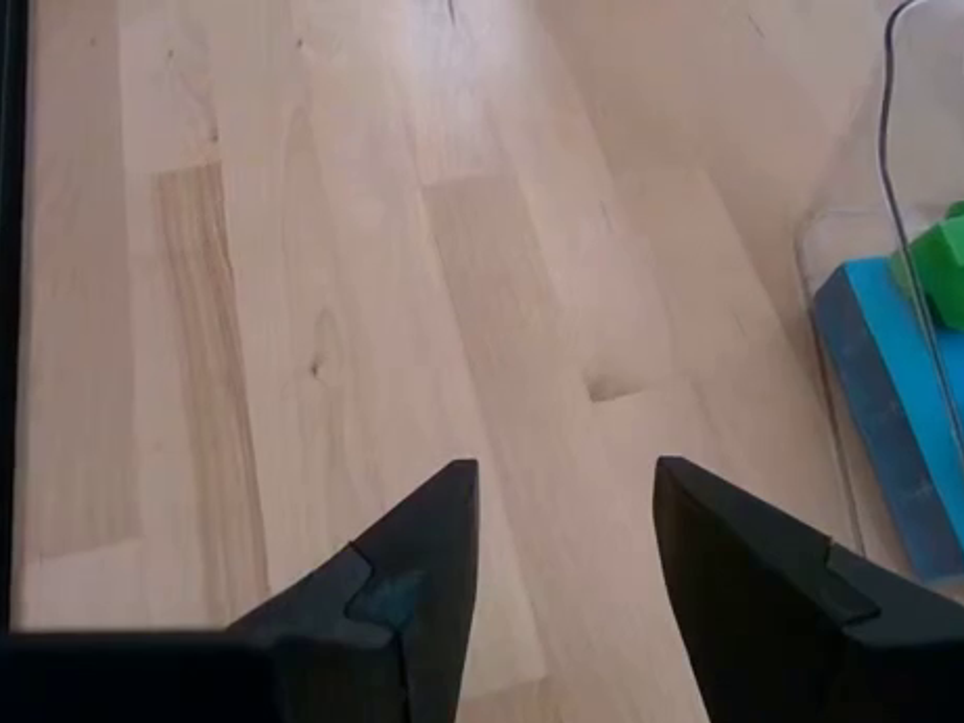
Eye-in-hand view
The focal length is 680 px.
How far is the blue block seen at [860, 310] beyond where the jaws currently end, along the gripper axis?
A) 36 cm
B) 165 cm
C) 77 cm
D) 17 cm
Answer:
D
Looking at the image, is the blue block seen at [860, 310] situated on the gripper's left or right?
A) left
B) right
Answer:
B
